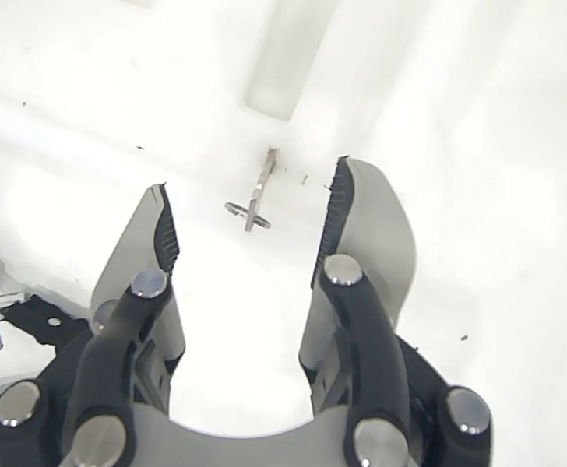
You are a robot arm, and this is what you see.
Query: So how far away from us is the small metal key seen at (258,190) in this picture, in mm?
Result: around 164mm
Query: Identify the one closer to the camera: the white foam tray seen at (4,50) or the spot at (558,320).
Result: the white foam tray seen at (4,50)
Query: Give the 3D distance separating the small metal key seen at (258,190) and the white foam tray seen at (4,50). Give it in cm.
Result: around 13.6cm
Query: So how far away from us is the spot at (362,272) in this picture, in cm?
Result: around 8.9cm
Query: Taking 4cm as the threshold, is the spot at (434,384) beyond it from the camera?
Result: yes
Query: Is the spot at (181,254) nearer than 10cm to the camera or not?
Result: no
